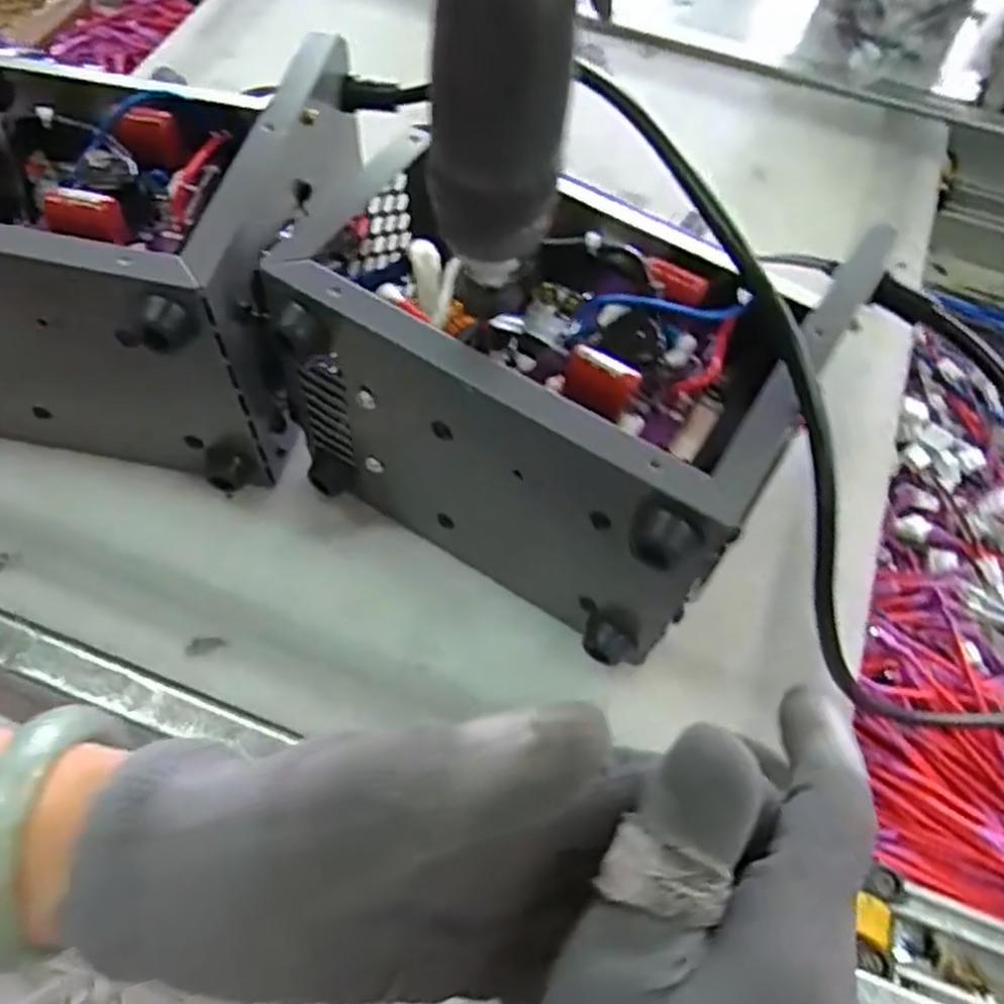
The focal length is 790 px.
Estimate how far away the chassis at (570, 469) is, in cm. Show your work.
Edge pixels: (316, 207), (758, 502)
True span ≈ 25.1 cm
Span in pixels = sqrt((758 - 316)^2 + (502 - 207)^2) = 531 px
Depth = focal length * true span / span in pixels = 790 * 25.1 / 531 = 37.3 cm
